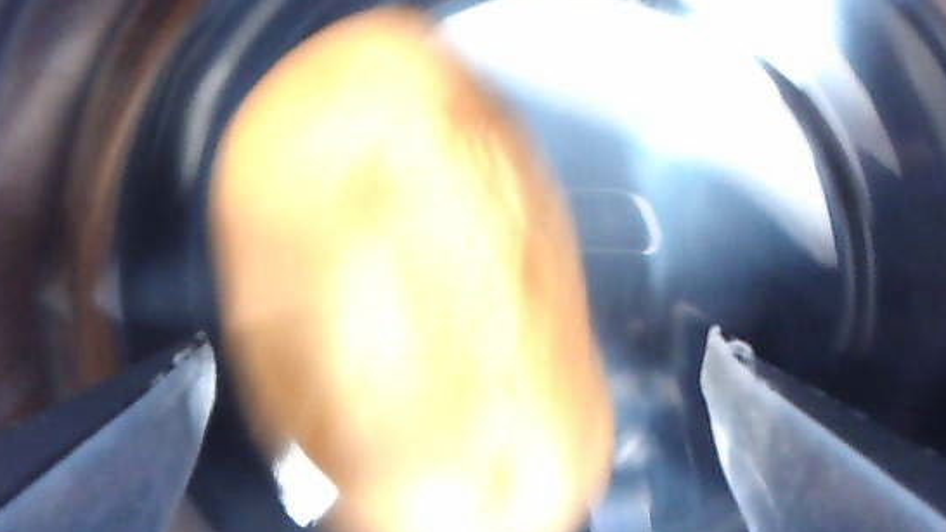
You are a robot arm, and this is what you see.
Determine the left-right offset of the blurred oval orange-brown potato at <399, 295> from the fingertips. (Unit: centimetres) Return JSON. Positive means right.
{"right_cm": -1.1}
